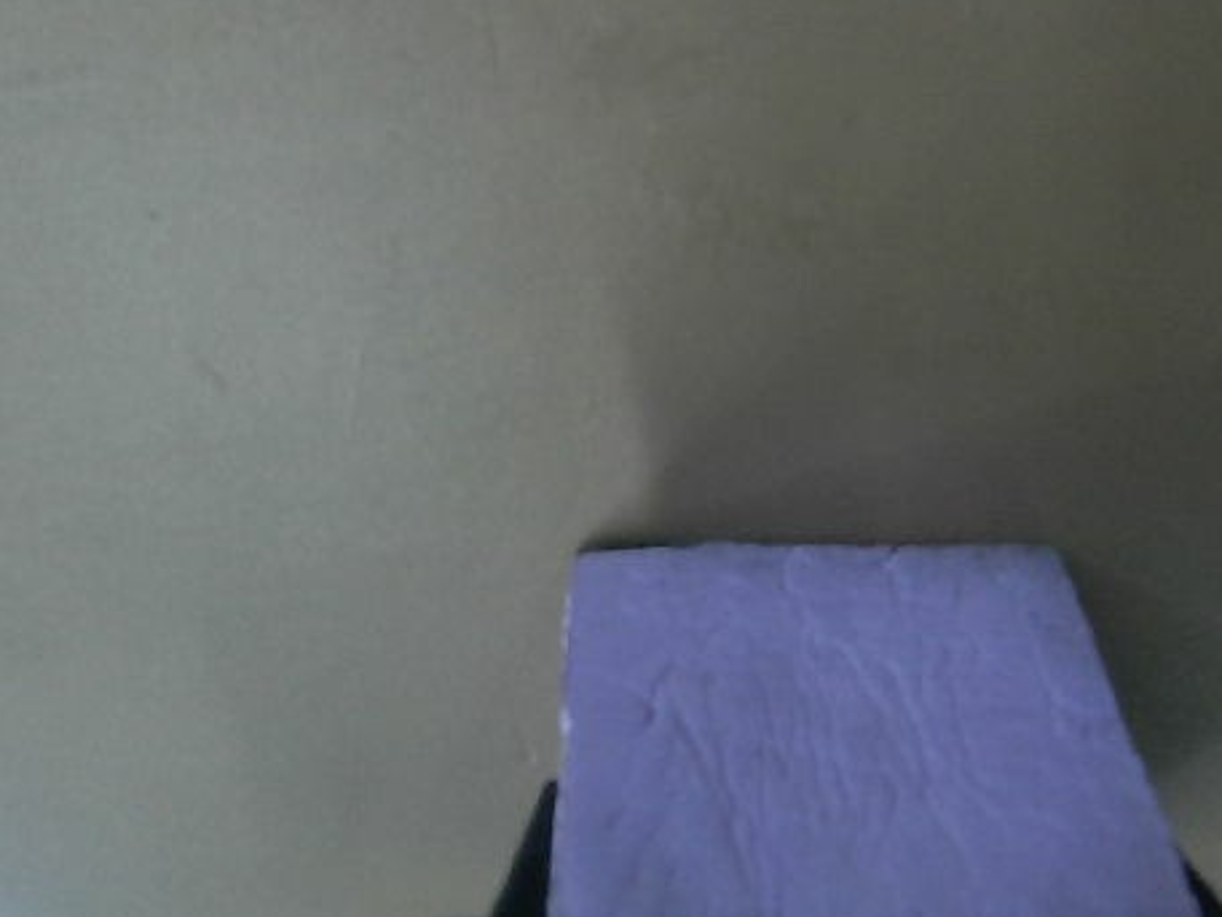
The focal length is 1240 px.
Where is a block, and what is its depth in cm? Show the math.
Position in the image: (856, 792)
Opposite edges: (561, 781), (1148, 781)
Size in the image = 1148 - 561 = 587 px
Actual size ≈ 5.8 cm
Depth = focal length * actual size / size in the image = 1240 * 5.8 / 587 = 12.3 cm
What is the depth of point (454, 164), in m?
0.136
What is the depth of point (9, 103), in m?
0.133
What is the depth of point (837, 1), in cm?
12.8
